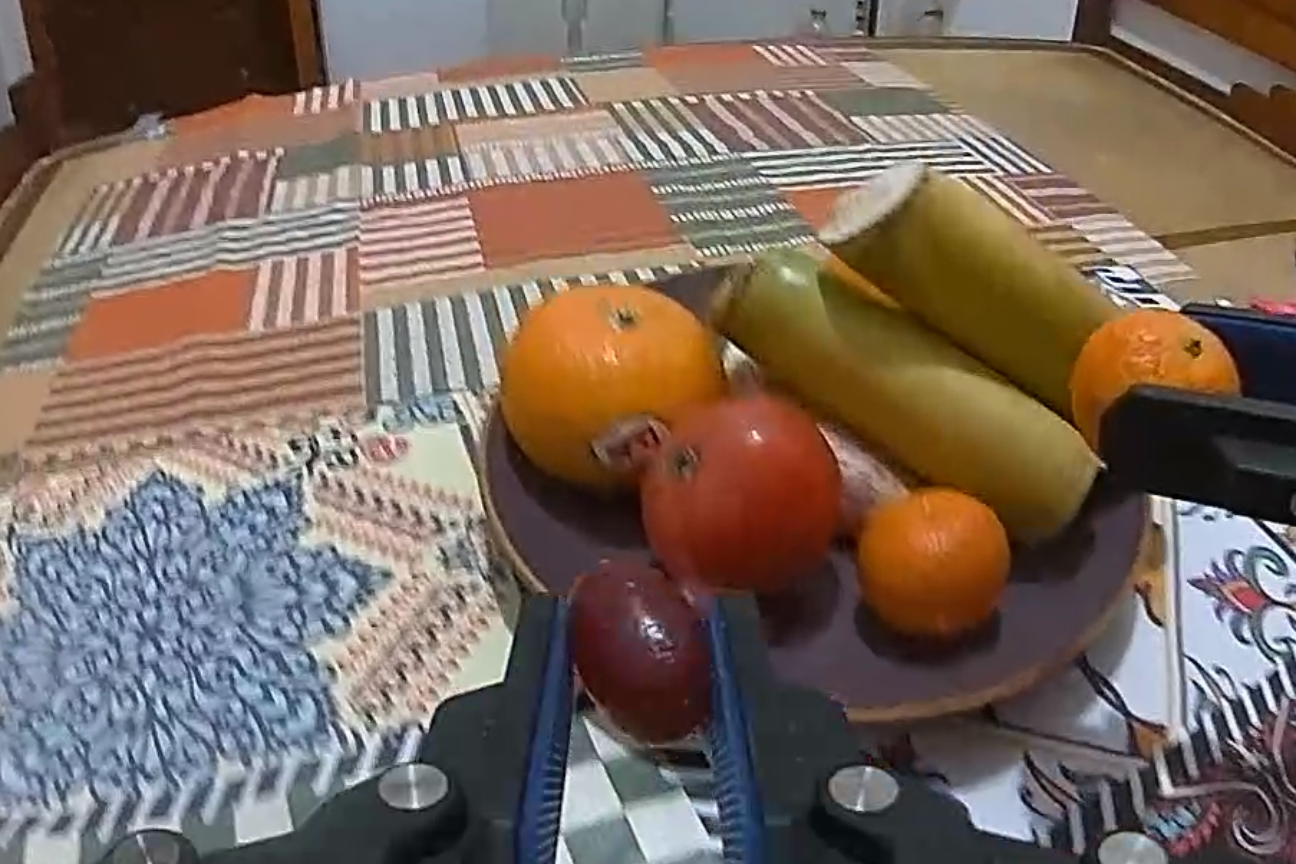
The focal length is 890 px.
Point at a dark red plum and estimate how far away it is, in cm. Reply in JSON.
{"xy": [643, 652], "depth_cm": 11.2}
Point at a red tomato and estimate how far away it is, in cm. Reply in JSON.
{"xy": [739, 494], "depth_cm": 19.4}
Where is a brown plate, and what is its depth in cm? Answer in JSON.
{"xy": [1059, 620], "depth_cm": 19.6}
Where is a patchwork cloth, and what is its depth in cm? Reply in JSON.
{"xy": [299, 319], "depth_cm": 68.9}
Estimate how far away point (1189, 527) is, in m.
0.25
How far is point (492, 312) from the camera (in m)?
0.69
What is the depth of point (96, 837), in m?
0.17
